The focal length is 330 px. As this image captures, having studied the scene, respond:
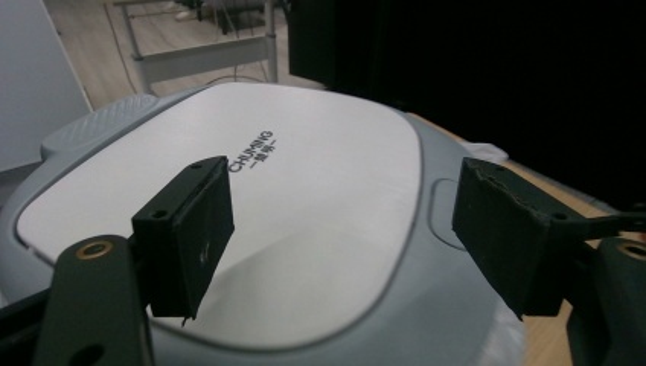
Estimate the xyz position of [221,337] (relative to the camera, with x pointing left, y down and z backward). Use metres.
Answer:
(0.029, 0.044, -0.094)

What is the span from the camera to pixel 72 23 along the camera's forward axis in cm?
316.3

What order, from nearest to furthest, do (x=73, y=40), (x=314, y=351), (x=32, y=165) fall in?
(x=314, y=351) → (x=32, y=165) → (x=73, y=40)

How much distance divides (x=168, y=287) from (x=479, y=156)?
179mm

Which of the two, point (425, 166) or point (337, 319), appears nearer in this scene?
point (337, 319)

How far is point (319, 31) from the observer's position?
1772 mm

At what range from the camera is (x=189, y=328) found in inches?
3.76

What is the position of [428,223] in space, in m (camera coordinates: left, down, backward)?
(-0.042, 0.016, -0.131)

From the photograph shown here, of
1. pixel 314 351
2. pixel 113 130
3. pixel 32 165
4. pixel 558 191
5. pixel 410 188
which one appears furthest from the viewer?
pixel 32 165

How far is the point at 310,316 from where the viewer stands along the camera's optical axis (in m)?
0.099

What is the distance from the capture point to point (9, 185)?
1.385m

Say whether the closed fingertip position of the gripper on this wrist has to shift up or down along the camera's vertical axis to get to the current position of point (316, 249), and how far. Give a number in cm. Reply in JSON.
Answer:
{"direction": "down", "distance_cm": 2.8}

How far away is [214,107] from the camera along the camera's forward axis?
0.195 m

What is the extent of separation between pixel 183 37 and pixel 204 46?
113.4cm

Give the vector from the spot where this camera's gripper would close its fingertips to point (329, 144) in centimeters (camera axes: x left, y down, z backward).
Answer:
(0.1, -1.5, -6.0)

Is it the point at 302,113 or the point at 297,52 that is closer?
the point at 302,113

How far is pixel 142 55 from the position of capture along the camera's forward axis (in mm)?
1548

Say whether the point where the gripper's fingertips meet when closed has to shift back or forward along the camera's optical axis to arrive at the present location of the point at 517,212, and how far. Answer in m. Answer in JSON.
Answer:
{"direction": "back", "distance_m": 0.029}

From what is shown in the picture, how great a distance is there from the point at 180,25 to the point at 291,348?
132.79 inches

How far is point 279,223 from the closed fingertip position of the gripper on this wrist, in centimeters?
3.5

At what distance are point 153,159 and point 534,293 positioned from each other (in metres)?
0.156

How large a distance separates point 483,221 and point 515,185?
0.013 m

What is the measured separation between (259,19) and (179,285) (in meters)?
3.250

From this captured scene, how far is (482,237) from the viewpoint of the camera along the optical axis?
92 mm

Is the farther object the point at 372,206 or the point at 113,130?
the point at 113,130

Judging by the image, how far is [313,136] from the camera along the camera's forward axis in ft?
0.567

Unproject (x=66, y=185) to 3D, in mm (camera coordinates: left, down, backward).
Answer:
(107, 1, -137)
